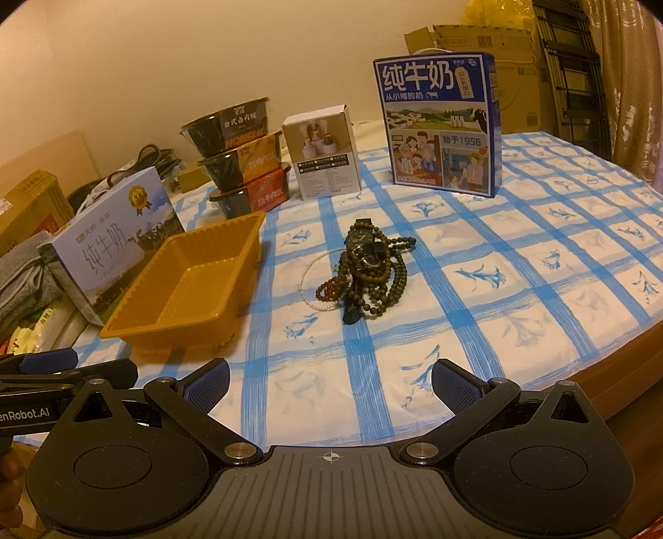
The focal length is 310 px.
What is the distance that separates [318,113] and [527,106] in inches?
31.64

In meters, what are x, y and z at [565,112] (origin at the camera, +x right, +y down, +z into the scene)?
(1.202, -0.889, 1.042)

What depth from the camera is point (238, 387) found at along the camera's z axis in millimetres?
310

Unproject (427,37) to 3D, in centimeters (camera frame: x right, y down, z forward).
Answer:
(30.6, -77.8, 70.2)

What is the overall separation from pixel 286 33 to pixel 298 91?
0.297 m

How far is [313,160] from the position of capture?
24.38 inches

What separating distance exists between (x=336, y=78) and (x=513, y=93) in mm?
767

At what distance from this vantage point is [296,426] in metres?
0.262

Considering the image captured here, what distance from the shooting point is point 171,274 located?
50.6 centimetres

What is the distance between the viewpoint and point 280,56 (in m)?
1.076

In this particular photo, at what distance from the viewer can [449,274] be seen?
37.5 cm

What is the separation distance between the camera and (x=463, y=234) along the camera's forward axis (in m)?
0.440

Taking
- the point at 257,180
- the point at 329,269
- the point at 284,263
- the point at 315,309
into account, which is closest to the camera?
the point at 315,309

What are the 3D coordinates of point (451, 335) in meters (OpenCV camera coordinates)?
(0.125, 0.050, 0.300)

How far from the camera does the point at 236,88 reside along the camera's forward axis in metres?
1.142

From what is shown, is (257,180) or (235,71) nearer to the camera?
(257,180)

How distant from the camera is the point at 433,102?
0.475m

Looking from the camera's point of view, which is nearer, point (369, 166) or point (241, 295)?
point (241, 295)

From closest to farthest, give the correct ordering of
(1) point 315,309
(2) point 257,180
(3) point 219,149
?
(1) point 315,309
(3) point 219,149
(2) point 257,180

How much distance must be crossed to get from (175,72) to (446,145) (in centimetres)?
127.5

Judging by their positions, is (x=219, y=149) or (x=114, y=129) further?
(x=114, y=129)

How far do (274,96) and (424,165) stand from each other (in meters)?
0.975

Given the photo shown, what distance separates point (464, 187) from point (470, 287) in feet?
0.960
